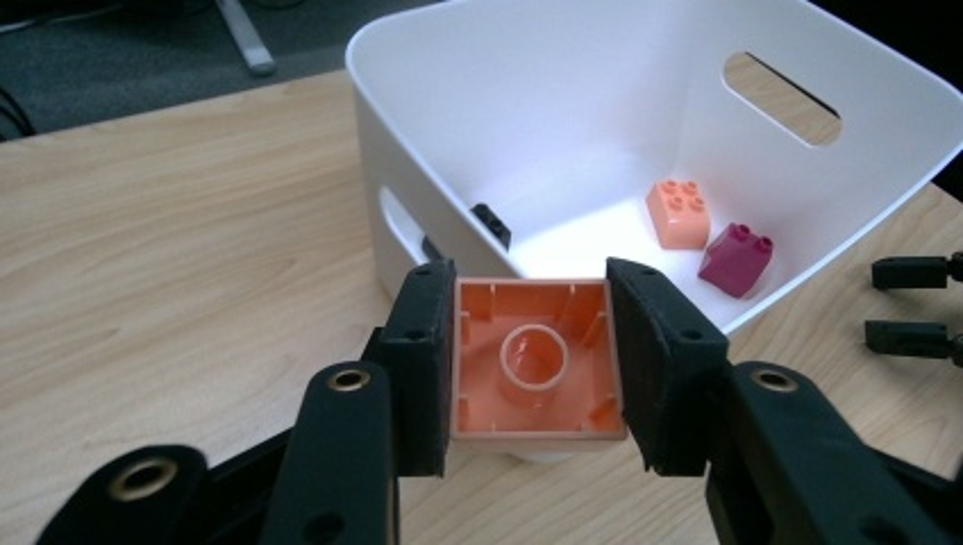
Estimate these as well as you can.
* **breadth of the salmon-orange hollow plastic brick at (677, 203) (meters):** 0.038
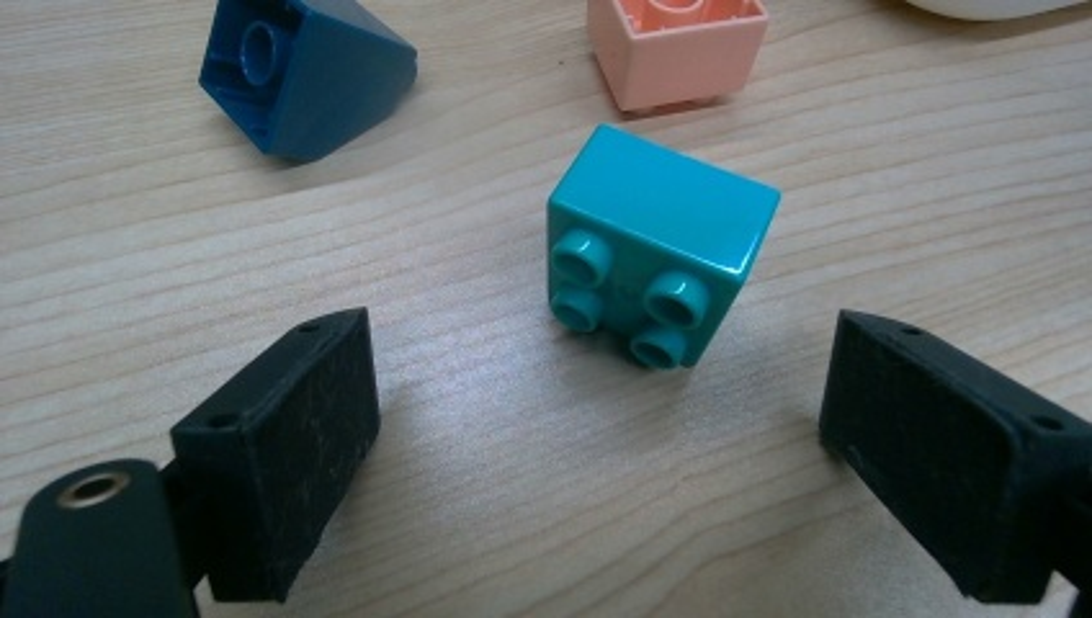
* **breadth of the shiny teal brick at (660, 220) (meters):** 0.031
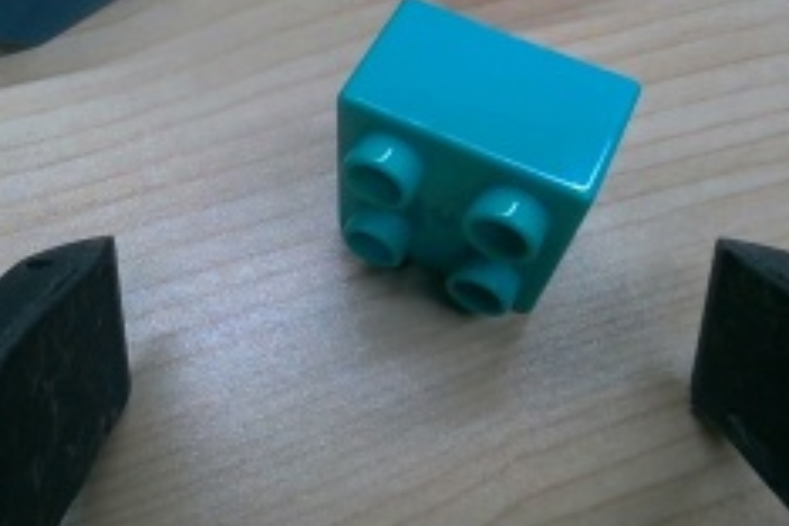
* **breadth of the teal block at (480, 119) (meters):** 0.031
